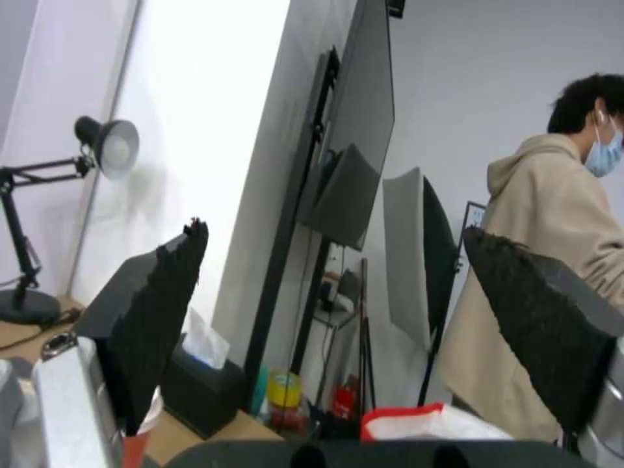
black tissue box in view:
yes
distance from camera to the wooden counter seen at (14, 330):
752 millimeters
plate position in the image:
no plate in view
